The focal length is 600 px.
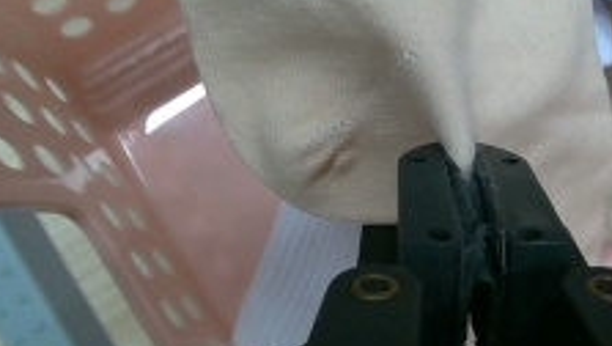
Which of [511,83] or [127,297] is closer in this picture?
[511,83]

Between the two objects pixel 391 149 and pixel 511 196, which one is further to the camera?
pixel 391 149

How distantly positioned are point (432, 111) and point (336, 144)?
1.06 inches

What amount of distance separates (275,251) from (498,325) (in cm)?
11.9

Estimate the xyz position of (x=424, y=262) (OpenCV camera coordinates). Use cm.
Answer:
(1.6, 1.2, 8.0)

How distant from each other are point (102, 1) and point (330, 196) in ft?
0.308

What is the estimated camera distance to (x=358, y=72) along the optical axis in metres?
0.122

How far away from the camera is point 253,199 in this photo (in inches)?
7.79

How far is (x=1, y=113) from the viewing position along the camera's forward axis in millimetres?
145

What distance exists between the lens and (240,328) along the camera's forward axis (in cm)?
18.6

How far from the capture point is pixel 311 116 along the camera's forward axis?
13.1 cm

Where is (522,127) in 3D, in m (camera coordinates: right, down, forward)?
(0.052, -0.011, 0.135)

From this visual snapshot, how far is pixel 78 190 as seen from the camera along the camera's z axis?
0.157m

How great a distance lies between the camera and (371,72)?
120 millimetres

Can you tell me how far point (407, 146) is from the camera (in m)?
0.132

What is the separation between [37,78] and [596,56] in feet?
0.498

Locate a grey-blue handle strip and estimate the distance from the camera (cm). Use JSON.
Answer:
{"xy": [31, 303], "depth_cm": 11.7}

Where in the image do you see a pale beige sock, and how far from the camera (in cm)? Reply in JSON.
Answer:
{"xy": [374, 42], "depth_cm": 11.3}

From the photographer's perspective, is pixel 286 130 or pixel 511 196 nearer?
pixel 511 196
